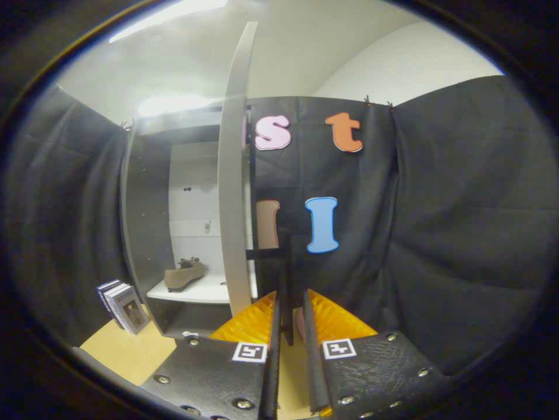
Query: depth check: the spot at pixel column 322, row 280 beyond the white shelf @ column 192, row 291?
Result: yes
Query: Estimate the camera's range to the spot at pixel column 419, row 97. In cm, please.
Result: 56.3 centimetres
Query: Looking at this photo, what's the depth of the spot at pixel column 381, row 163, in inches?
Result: 31.9 inches
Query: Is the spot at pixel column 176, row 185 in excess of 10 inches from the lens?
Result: yes
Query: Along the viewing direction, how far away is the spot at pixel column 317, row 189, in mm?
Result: 893 millimetres
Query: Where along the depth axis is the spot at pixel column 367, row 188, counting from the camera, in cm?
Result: 84.8 centimetres
